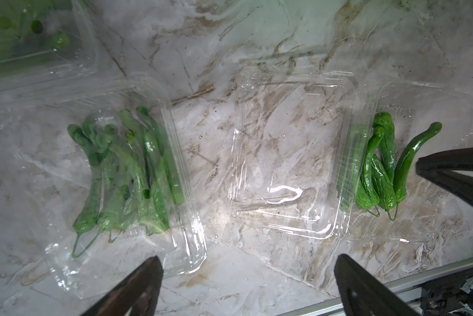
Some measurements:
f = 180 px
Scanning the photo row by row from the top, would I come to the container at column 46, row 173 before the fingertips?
Yes.
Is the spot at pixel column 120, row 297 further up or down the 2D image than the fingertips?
Down.
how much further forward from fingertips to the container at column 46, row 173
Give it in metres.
0.108 metres.
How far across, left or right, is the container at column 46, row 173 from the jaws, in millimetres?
Left 226 millimetres.
